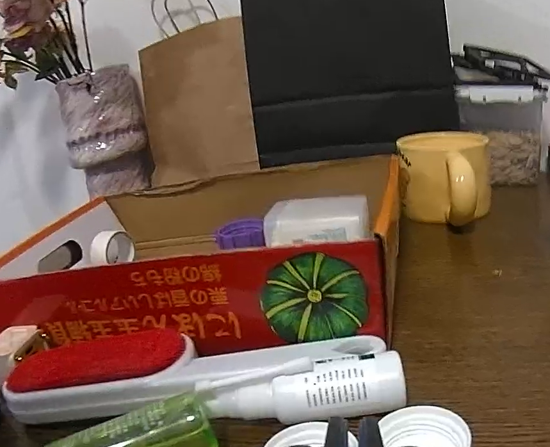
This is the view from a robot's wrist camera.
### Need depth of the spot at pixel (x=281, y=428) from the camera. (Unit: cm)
21.3

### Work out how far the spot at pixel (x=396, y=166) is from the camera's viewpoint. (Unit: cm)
39.0

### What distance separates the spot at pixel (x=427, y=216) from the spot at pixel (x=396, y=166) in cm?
8.4

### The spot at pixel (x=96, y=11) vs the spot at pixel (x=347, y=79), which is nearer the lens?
spot at pixel (x=347, y=79)

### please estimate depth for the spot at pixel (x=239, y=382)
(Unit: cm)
21.0

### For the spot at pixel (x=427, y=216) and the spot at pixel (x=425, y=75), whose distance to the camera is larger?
spot at pixel (x=425, y=75)

